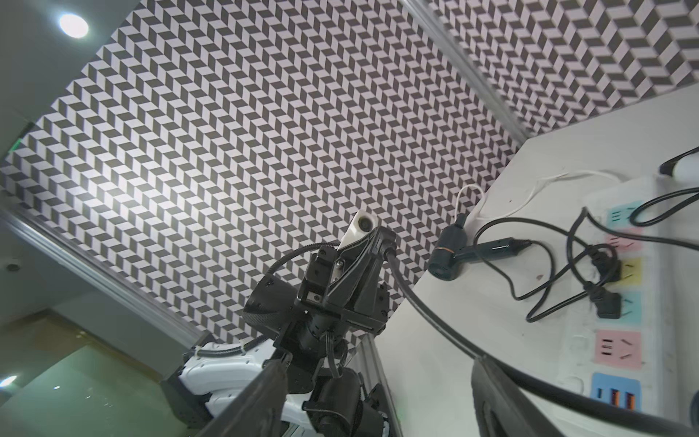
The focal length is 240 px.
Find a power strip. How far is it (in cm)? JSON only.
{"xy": [617, 366], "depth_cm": 22.0}
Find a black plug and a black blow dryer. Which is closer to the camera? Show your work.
Black plug: at (605, 299), depth ≈ 24.9 cm
Black blow dryer: at (452, 252), depth ≈ 54.0 cm
Comparison: 24.9 < 54.0
Closer to the camera: black plug
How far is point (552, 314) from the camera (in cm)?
30.4
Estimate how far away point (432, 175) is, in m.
0.726
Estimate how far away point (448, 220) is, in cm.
75.0
